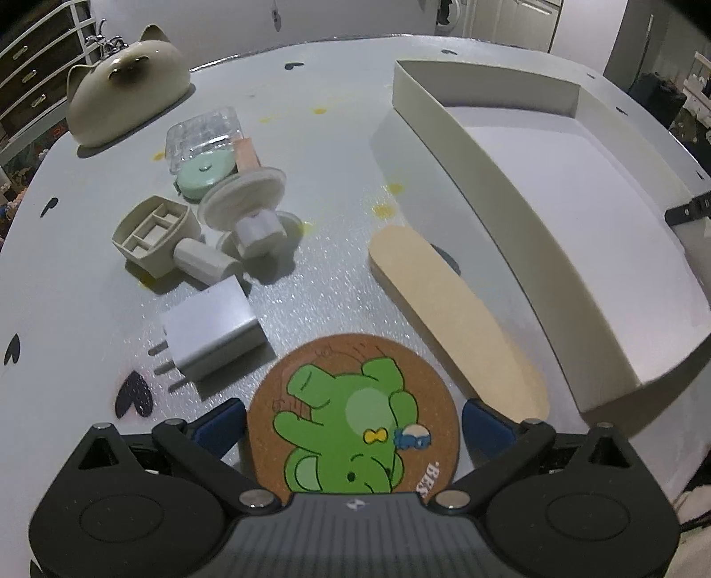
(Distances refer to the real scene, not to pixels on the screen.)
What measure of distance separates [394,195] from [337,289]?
8.5cm

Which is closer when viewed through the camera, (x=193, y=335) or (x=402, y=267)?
(x=193, y=335)

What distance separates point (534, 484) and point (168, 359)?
175 millimetres

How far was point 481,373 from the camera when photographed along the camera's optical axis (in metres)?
0.149

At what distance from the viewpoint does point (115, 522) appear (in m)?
0.043

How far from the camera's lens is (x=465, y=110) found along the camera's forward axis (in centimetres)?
27.5

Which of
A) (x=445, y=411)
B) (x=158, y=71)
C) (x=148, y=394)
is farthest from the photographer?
(x=158, y=71)

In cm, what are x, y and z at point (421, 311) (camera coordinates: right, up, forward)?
(3.3, 0.7, 16.2)

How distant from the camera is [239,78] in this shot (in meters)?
0.324

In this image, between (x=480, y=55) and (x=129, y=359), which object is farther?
(x=480, y=55)

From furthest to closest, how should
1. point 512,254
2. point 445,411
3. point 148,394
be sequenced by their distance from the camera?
point 512,254, point 148,394, point 445,411

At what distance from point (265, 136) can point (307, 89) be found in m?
0.107

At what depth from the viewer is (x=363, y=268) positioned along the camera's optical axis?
0.186 meters

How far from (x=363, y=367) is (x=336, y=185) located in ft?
0.463

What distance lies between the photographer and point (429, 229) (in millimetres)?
200

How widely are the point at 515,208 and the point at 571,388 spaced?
103 millimetres

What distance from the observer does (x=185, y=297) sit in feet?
0.583

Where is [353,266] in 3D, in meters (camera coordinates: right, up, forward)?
(-0.001, 0.033, 0.187)

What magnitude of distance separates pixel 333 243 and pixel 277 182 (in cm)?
4.9

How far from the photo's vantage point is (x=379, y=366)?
13.8 centimetres

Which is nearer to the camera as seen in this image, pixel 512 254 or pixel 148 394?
pixel 148 394

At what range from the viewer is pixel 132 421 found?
14.4cm

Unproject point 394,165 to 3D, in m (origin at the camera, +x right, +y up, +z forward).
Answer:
(0.030, 0.120, 0.229)
